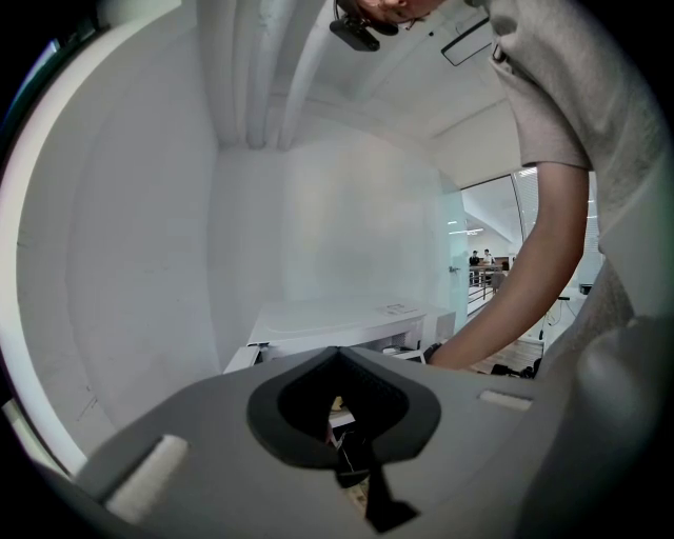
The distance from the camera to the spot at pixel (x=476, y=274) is 3.2 metres.
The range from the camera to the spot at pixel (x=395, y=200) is 1.4 metres.
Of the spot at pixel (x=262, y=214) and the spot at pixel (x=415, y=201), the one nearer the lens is the spot at pixel (x=262, y=214).
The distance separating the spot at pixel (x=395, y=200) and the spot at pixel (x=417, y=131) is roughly 0.9 metres.
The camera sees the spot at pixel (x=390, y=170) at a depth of 1.4 metres.
